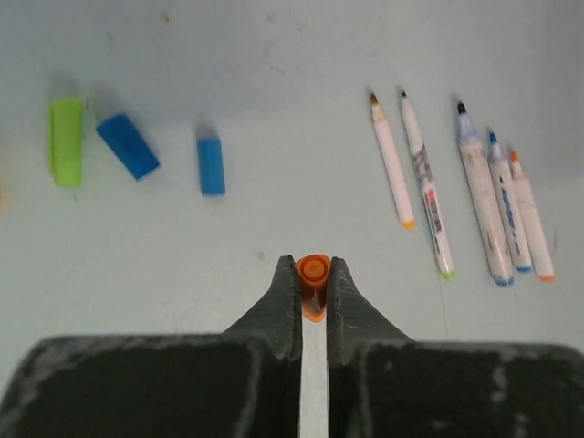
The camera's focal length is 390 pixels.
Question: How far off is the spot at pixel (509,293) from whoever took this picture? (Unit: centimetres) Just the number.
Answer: 30

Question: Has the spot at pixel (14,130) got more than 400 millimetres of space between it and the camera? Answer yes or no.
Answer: No

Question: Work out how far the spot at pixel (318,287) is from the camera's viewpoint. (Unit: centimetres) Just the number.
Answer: 11

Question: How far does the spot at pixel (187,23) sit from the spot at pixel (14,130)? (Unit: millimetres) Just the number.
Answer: 96

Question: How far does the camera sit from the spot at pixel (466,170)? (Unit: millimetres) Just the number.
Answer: 259

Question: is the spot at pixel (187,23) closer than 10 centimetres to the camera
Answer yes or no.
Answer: No

